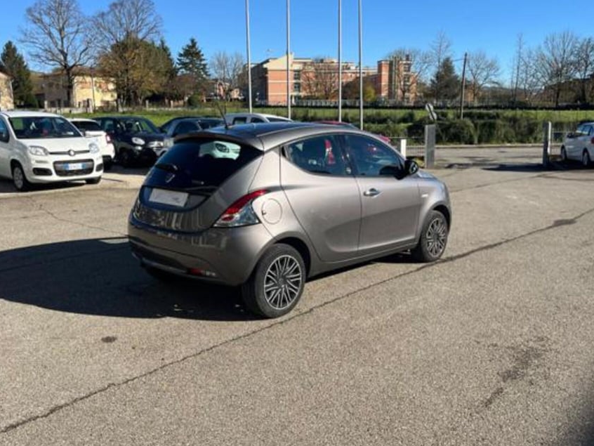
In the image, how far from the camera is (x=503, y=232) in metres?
8.53

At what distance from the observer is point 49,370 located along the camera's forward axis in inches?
144

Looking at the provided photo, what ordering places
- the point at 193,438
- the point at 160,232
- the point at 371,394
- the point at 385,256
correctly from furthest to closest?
the point at 385,256, the point at 160,232, the point at 371,394, the point at 193,438

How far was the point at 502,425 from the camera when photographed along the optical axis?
3149mm

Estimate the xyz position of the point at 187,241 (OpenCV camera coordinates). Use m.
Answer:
(-0.90, 0.15, 4.42)

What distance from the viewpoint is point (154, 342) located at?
4132 mm

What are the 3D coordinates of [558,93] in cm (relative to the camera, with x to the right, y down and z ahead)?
(3522, -1753, 7383)

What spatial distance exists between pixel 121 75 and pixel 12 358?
72.0 m

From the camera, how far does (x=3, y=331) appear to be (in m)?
4.25

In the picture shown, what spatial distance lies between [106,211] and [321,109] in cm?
5971

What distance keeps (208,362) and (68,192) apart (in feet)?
30.0

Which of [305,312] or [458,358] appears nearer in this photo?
[458,358]

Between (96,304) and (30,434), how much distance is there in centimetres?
205

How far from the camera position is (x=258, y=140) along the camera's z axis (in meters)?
4.68

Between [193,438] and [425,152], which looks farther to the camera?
[425,152]

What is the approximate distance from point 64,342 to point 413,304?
9.94 ft

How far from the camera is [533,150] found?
97.9ft

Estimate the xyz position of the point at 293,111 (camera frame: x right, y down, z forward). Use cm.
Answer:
(-37, -1049, 5067)

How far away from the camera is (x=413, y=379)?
365 centimetres

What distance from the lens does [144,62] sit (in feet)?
236

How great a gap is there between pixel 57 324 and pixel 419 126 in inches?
1313

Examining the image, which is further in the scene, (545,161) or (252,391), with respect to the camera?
(545,161)

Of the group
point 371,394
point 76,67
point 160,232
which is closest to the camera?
point 371,394
